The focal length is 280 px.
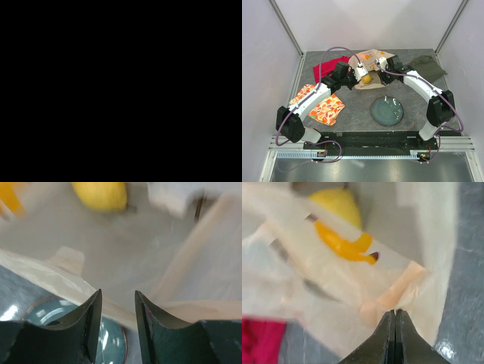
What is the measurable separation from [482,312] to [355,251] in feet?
0.60

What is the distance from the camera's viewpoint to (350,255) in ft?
0.58

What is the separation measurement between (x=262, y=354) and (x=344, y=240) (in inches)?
9.61

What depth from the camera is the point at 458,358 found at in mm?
292

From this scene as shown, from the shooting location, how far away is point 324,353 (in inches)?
13.70

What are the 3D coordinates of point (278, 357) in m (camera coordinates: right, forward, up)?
(-0.107, 0.370, -0.108)

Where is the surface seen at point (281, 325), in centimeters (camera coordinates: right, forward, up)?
(-10.0, 35.9, -6.5)

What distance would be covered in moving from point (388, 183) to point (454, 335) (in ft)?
0.62

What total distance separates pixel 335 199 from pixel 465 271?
0.16 meters

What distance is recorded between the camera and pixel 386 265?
0.17m

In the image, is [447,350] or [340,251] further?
[447,350]

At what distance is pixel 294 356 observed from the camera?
0.36 meters

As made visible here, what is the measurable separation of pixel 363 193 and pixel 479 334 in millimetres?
208

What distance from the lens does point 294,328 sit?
14.29 inches

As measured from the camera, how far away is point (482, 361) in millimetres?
284

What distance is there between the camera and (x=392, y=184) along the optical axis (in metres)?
0.33

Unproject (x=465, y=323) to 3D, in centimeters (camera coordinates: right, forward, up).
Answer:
(11.1, 29.1, -5.4)

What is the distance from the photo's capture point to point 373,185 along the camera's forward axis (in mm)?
331

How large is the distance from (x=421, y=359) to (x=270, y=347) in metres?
0.31
